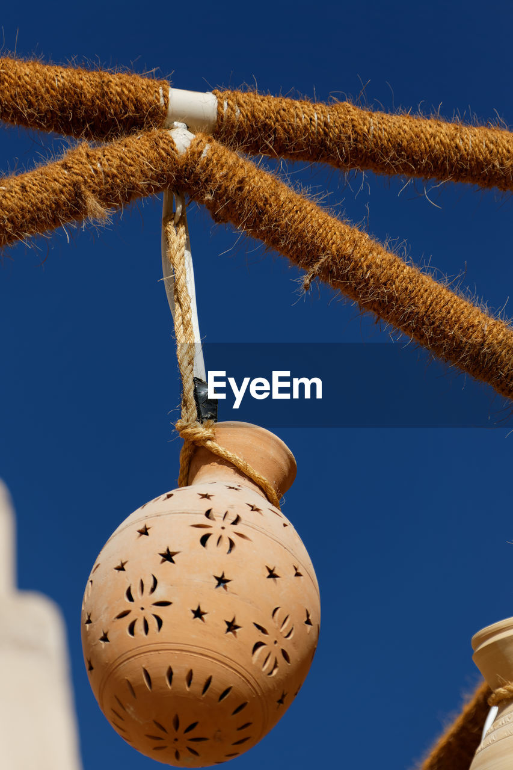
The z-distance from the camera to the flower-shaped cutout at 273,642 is 1.1 m.
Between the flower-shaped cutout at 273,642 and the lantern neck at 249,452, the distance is 0.3 m.
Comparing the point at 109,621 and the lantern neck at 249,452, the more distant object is the lantern neck at 249,452.
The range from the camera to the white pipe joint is 1.5 m.
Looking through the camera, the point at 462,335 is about 1.5 m away.
